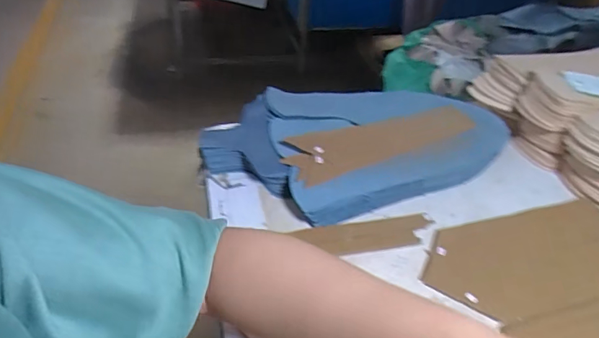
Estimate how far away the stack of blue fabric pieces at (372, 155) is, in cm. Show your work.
Edge pixels: (200, 139), (503, 149)
Actual size ≈ 38.4 cm
Apparent size = √((503 − 200)² + (149 − 139)²) = 303 px
Focal length ≈ 440 px
Distance from the camera = focal length × actual size ÷ apparent size = 440 × 38.4 ÷ 303 = 55.8 cm
